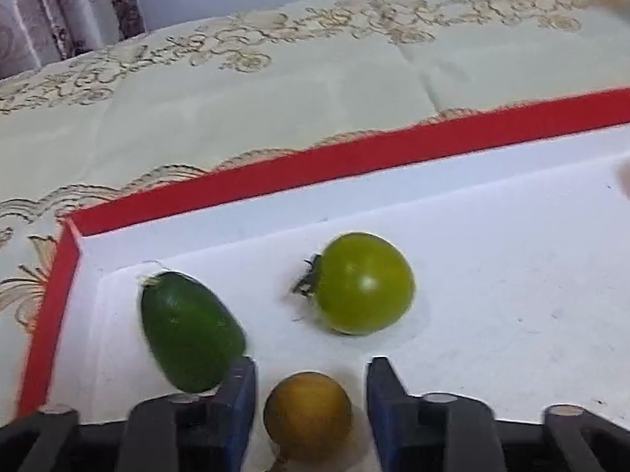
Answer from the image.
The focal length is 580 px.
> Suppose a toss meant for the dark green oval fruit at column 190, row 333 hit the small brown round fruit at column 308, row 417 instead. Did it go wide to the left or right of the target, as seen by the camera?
right
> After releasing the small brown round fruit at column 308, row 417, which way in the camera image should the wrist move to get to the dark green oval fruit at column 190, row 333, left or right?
left
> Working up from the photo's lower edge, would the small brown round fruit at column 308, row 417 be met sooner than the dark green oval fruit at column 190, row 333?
yes
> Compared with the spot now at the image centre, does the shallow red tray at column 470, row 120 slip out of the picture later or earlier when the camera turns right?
later
